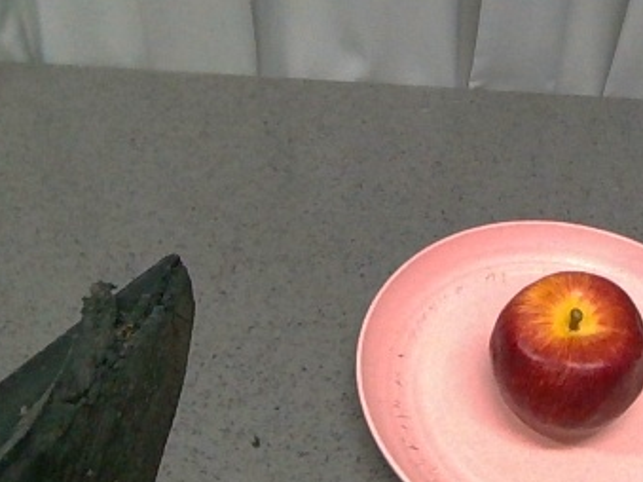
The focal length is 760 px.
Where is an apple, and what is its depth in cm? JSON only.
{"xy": [568, 340], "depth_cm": 36.7}
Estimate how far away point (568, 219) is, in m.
0.562
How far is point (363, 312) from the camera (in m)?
0.472
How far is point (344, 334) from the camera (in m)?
0.456
